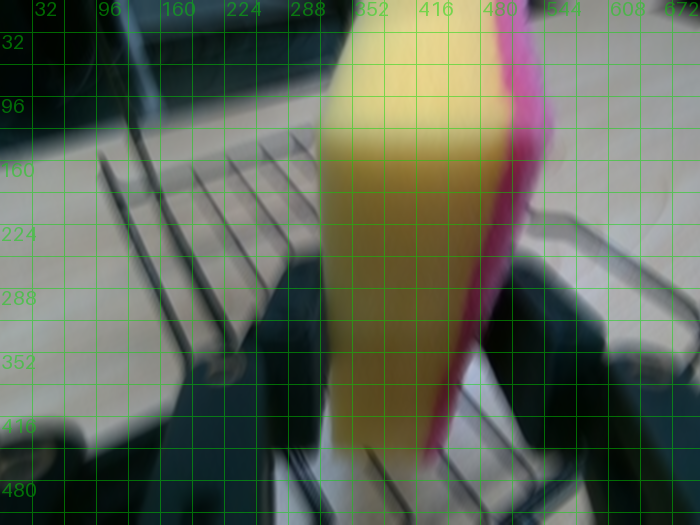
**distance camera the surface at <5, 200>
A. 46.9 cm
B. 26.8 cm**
B.

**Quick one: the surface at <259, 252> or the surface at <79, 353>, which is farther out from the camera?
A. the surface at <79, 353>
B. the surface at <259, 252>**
B.

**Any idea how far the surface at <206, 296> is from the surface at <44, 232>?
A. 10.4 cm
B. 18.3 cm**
A.

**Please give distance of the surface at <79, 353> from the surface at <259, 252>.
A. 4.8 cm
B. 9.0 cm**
B.

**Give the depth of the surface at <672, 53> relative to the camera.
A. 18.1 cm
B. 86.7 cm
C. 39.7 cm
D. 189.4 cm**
C.

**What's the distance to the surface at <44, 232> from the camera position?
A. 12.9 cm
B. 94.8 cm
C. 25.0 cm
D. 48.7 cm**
C.

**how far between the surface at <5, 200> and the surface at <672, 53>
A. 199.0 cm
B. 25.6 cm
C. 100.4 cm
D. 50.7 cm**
D.

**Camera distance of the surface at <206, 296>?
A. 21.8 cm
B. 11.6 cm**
A.

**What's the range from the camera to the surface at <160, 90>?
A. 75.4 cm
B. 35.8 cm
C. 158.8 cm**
C.

